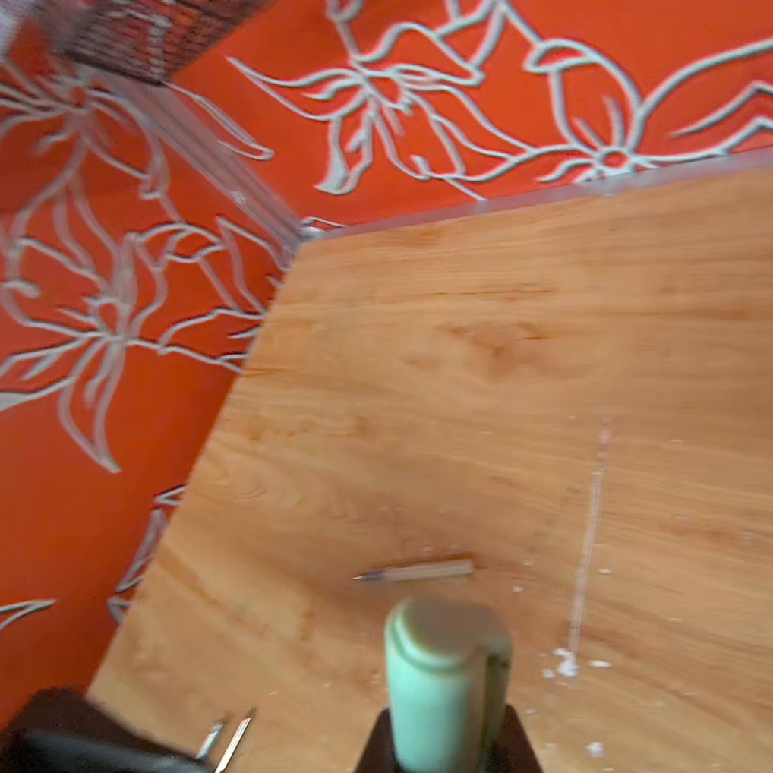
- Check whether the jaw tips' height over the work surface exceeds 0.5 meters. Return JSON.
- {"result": false}
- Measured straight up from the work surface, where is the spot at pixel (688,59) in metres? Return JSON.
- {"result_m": 0.064}
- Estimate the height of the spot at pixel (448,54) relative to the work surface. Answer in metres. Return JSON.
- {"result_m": 0.130}
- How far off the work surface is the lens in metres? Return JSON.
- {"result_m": 0.331}
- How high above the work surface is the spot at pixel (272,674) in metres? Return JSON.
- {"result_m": 0.000}
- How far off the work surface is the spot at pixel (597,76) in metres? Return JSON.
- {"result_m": 0.073}
